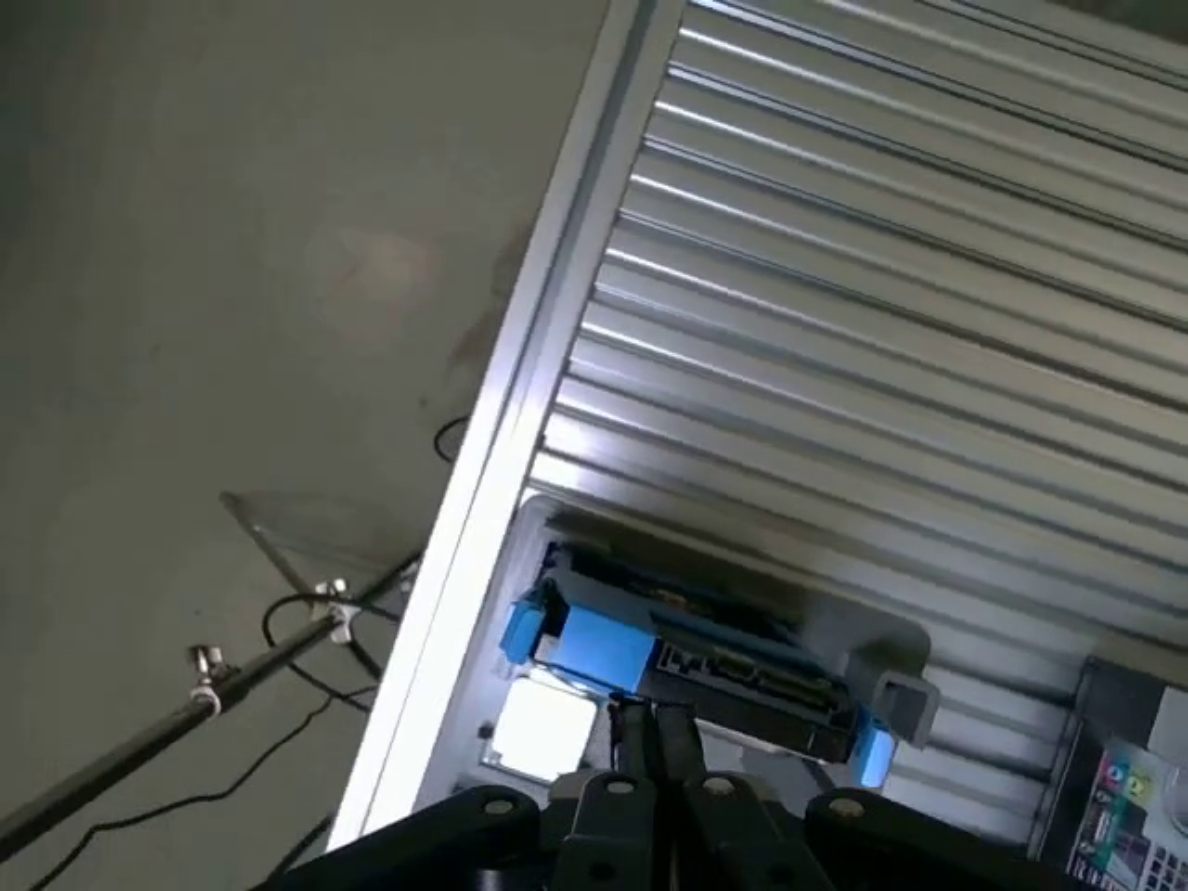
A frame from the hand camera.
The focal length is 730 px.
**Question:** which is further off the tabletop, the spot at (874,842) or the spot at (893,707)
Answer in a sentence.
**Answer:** The spot at (874,842) is higher.

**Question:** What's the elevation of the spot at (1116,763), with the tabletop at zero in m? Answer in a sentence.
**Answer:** It's 0.028 m up.

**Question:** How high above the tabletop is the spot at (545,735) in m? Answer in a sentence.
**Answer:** Its height is 0.022 m.

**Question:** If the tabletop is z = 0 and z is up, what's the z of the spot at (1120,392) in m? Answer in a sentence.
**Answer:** It's 0.000 m up.

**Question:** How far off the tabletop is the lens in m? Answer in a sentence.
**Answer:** It's 0.368 m up.

